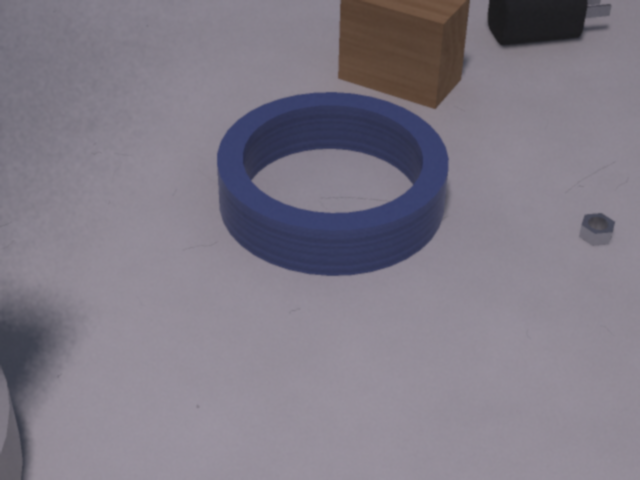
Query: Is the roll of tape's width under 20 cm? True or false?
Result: True
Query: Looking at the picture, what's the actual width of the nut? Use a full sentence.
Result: The nut measures 1.3 cm across.
